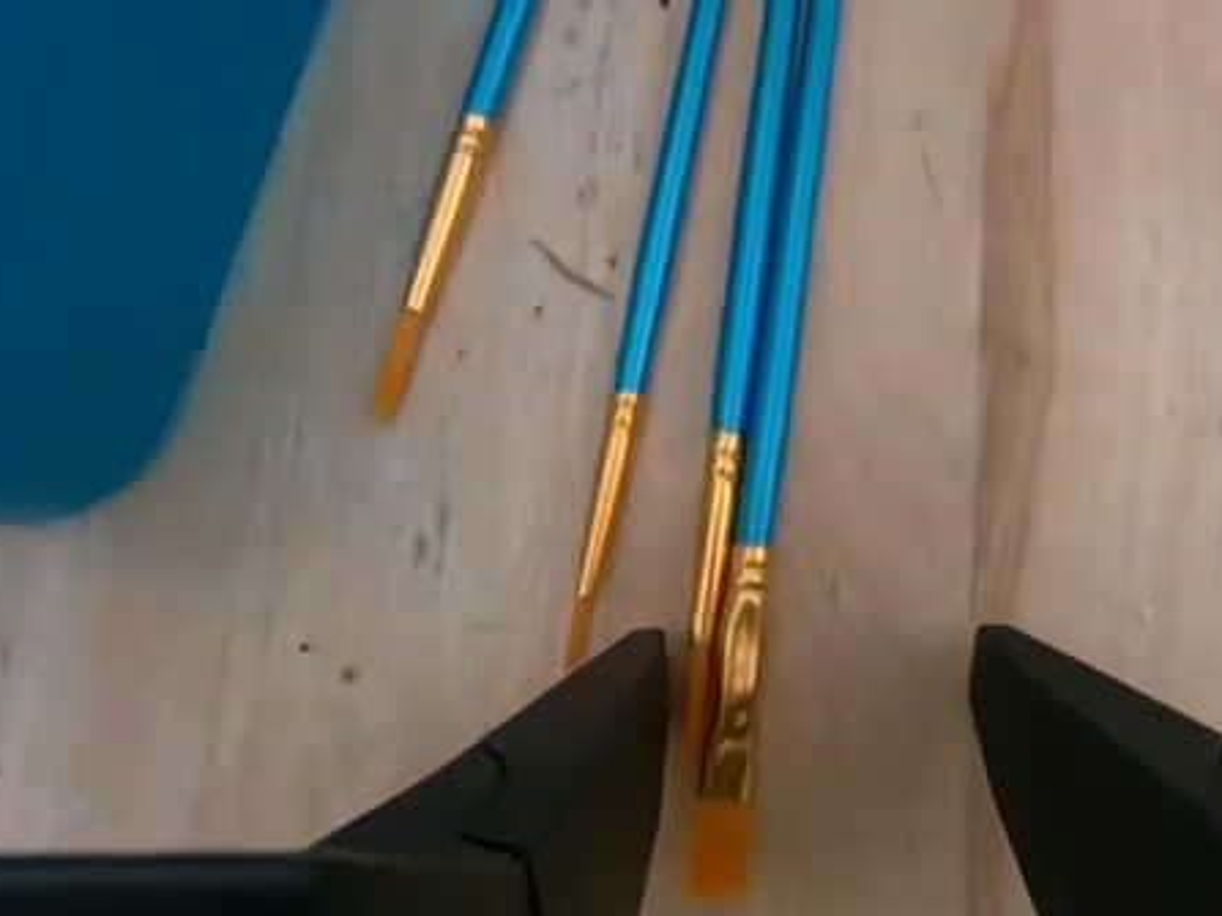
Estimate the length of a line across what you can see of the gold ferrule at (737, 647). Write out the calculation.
Physical span ~ 3.1 cm
Edge pixels: (726, 798), (745, 547)
Apparent span = sqrt((745 - 726)**2 + (798 - 547)**2) = 252 px
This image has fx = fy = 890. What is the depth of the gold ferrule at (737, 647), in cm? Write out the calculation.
Depth = focal length * physical span / apparent span = 890 * 3.1 / 252 = 10.9 cm
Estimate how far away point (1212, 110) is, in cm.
12.5
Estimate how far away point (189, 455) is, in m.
0.113
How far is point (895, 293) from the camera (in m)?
0.119
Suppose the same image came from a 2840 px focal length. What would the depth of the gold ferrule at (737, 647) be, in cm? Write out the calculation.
Depth = focal length * physical span / apparent span = 2840 * 3.1 / 252 = 34.9 cm
